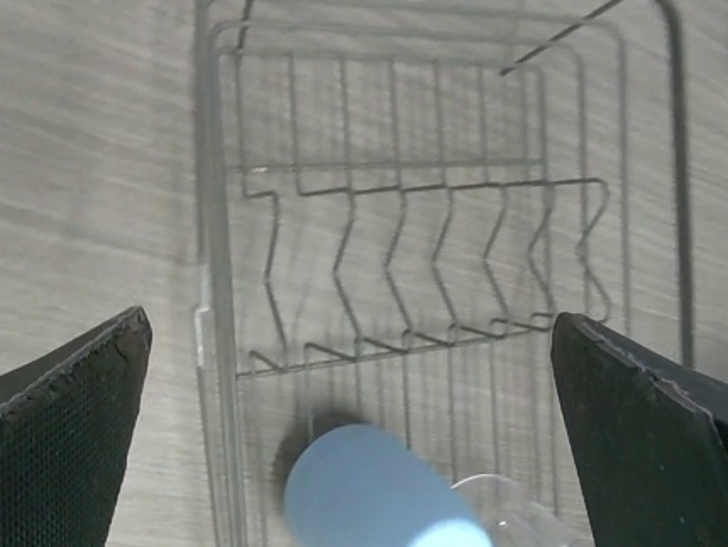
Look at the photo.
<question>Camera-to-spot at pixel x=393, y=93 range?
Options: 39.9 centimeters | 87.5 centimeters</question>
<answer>39.9 centimeters</answer>
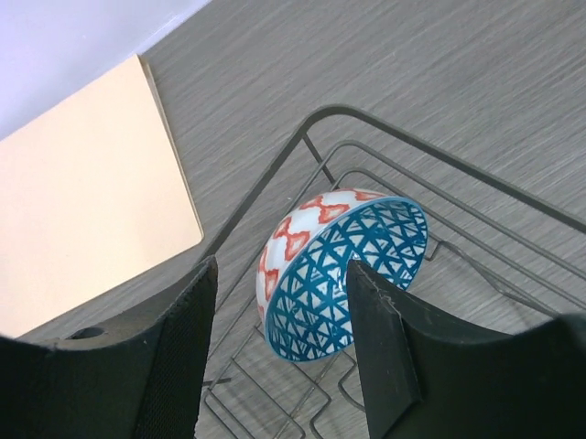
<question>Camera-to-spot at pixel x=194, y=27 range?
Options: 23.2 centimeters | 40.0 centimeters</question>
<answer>40.0 centimeters</answer>
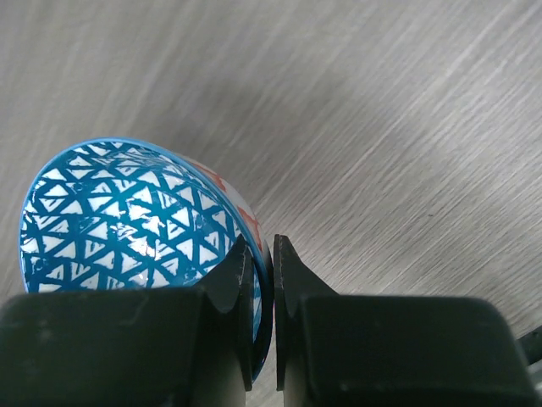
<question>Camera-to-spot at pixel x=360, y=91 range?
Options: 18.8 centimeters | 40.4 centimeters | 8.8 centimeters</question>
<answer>18.8 centimeters</answer>
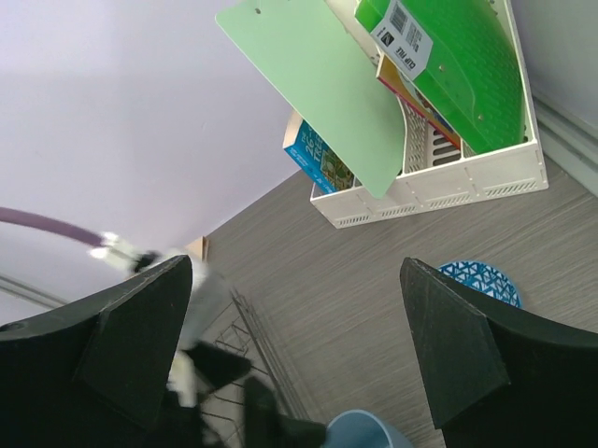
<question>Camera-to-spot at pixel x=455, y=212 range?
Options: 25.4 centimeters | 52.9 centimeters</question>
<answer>52.9 centimeters</answer>
